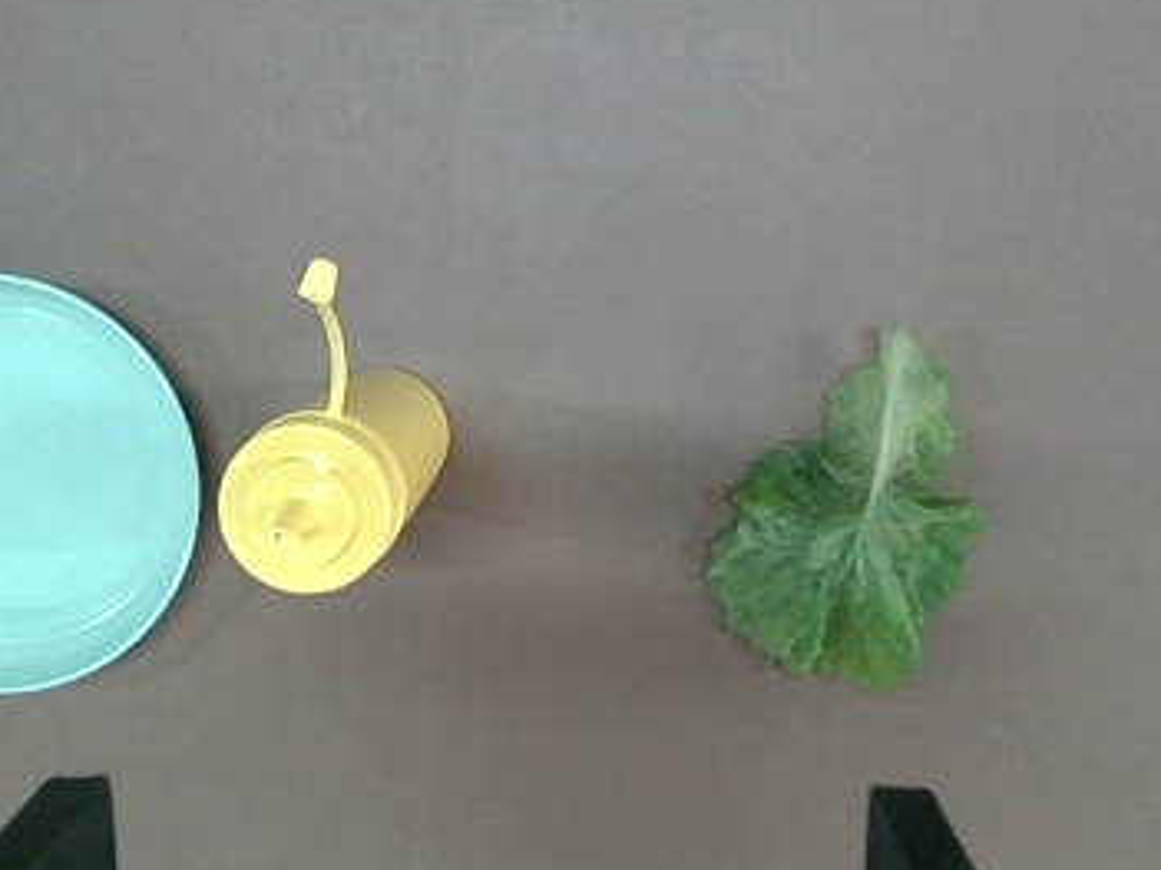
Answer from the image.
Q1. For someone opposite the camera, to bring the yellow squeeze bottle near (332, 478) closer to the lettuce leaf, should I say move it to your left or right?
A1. left

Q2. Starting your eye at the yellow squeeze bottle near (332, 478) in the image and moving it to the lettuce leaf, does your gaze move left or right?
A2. right

